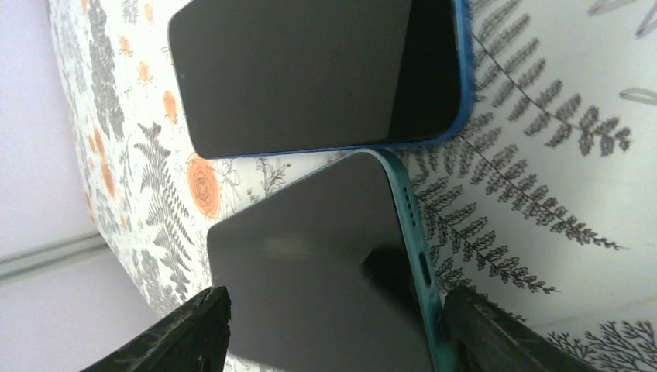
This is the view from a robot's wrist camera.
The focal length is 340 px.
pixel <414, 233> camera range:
0.096 meters.
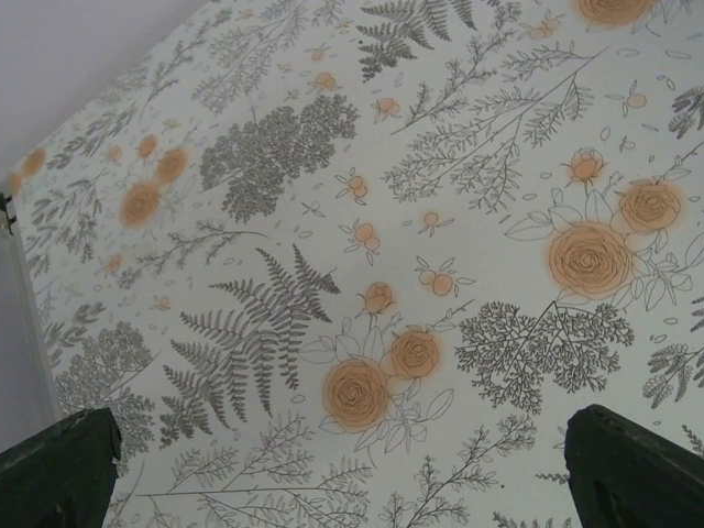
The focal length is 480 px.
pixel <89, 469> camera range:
0.083 meters.
